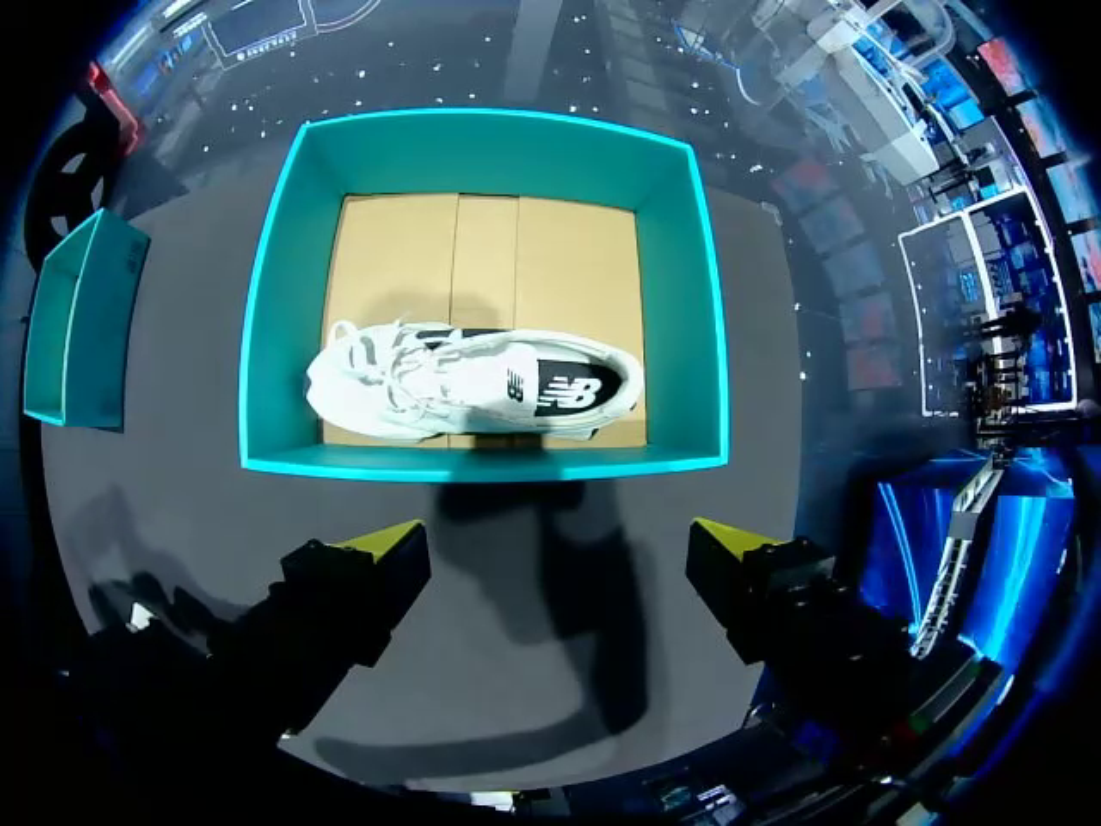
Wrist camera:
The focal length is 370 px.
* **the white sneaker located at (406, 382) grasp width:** 7.7 centimeters
